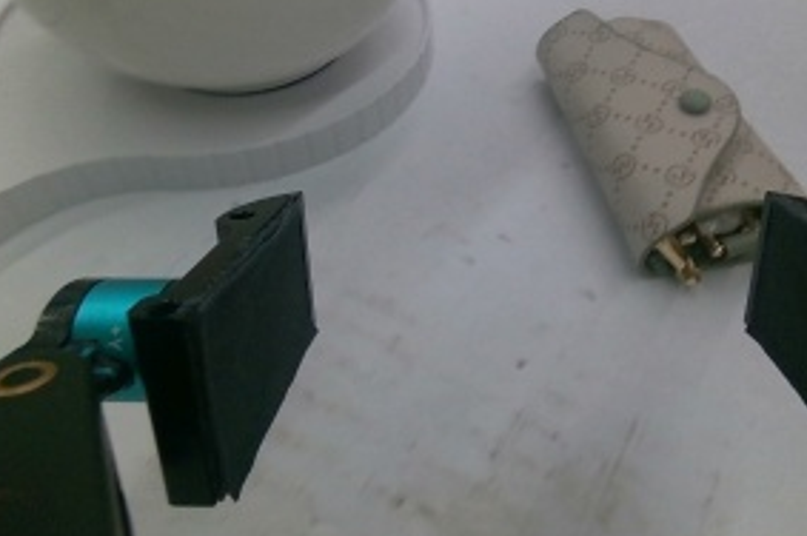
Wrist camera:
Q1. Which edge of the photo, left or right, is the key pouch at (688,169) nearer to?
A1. right

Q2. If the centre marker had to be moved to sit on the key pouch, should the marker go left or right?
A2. right

